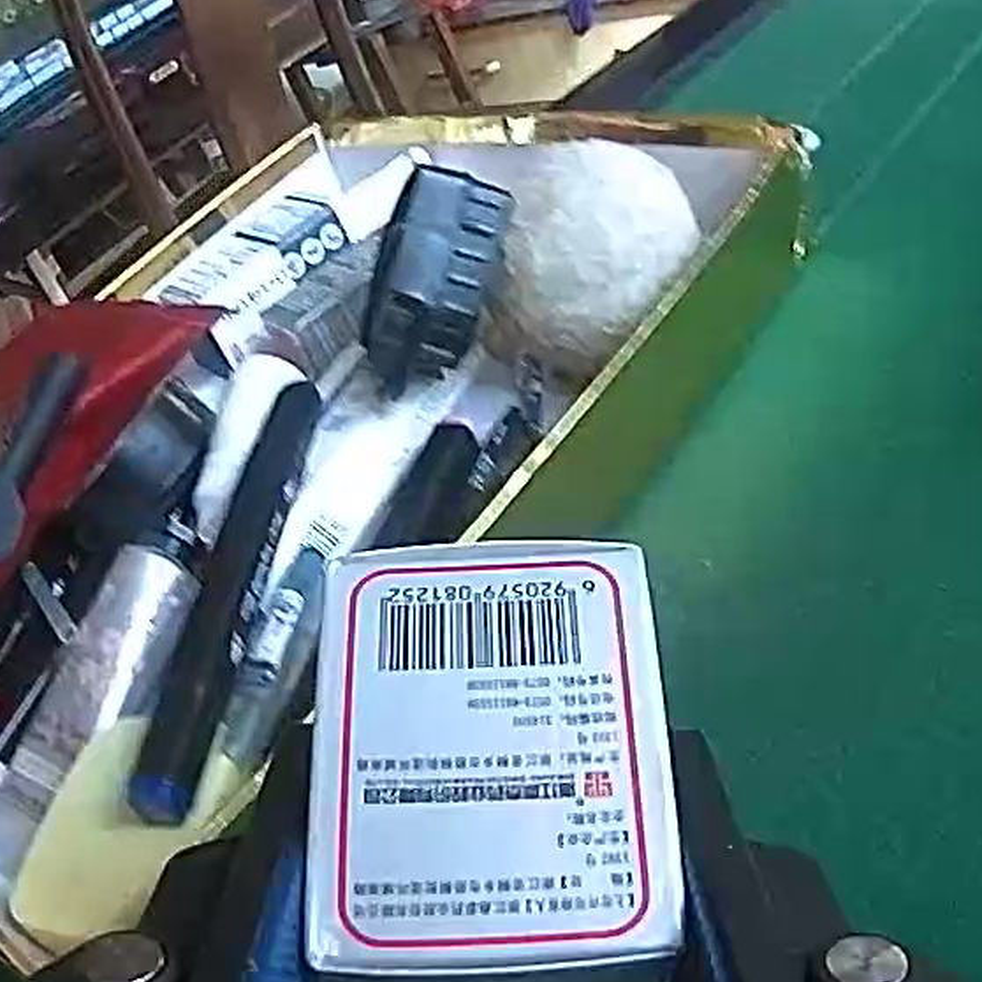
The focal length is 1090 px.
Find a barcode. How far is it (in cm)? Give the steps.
Position in the image: (484, 629)
Edges: (377, 641), (579, 625)
Size in pixels = sqrt((579 - 377)^2 + (641 - 625)^2) = 203 px
Real size ≈ 2.1 cm
Distance = focal length * real size / size in pixels = 1090 * 2.1 / 203 = 11.3 cm
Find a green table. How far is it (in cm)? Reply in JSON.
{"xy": [947, 514], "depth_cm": 24.2}
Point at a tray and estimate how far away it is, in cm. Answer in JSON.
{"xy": [683, 356], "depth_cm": 29.0}
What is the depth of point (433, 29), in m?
2.373
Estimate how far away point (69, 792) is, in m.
0.242
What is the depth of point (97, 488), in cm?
29.9
